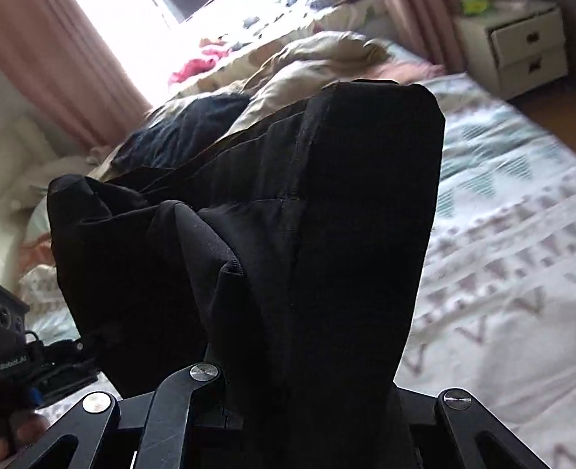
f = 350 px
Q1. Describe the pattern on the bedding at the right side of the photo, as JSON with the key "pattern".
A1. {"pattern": "printed motifs in rows on a pale background"}

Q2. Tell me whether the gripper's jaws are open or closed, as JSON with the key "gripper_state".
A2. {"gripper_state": "closed"}

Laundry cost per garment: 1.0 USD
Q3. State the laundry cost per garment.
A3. The laundry cost per garment is 1.0 USD.

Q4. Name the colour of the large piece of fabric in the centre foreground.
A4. Black

Q5. Can you tell me whether the white nightstand at (x=518, y=44) or the spot at pixel (x=20, y=415) is closer to the camera?
A5. spot at pixel (x=20, y=415)

